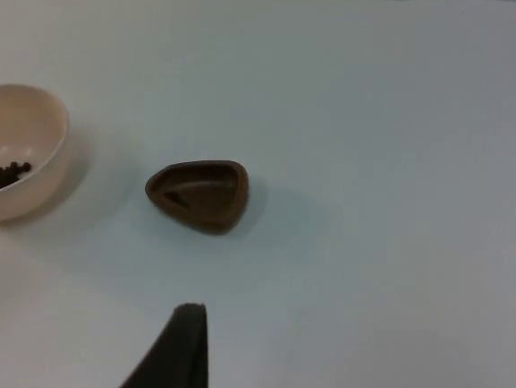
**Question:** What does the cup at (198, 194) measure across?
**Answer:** Roughly 9.1 cm.

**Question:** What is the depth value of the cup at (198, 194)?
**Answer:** 49.7 cm, roughly.

